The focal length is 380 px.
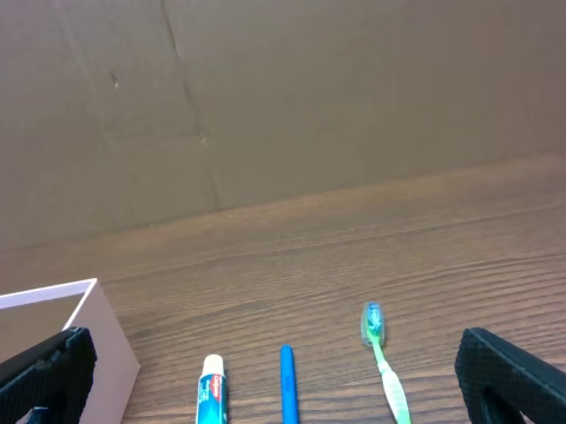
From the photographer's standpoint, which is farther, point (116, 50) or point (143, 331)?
point (116, 50)

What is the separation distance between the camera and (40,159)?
590 millimetres

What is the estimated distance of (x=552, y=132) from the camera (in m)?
0.61

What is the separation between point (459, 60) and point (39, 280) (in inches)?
27.16

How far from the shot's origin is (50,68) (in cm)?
53.5

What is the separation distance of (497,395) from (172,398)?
0.29 meters

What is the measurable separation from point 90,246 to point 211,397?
0.43 meters

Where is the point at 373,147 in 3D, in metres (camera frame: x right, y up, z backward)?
(0.142, 0.102, -0.610)

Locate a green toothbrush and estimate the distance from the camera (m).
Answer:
(384, 365), 0.296 m

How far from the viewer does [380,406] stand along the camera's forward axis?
0.28m

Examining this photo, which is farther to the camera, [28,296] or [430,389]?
[28,296]

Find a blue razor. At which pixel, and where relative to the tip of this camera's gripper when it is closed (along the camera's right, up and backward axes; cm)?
(288, 379), offset (0.7, -9.5, -20.1)

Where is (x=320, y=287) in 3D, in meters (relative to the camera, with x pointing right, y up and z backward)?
(0.039, -0.081, -0.412)

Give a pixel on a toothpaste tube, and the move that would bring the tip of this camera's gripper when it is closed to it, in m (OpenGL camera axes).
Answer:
[211, 389], offset (-0.051, -0.102, -0.196)

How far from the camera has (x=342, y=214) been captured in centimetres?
55.1

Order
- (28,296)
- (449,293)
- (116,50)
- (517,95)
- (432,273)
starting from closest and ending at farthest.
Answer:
(28,296) < (449,293) < (432,273) < (116,50) < (517,95)

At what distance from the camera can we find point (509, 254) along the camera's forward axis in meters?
0.40

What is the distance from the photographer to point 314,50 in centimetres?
54.4

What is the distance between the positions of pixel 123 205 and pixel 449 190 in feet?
1.68

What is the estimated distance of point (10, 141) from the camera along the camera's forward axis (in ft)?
1.89
